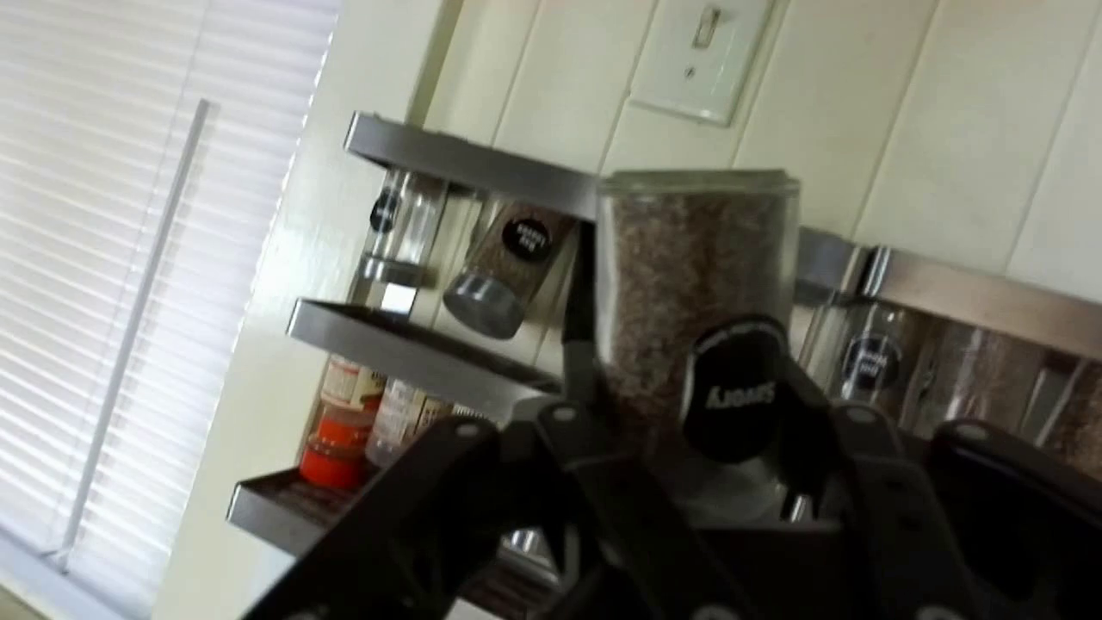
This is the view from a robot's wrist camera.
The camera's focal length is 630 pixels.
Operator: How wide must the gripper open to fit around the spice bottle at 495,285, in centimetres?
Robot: approx. 4.1 cm
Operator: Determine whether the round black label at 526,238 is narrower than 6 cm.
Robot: yes
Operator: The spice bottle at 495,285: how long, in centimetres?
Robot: approx. 7.6 cm
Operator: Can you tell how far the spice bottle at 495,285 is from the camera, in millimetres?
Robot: approx. 327 mm
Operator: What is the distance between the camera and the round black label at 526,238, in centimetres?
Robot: approx. 34.1 cm
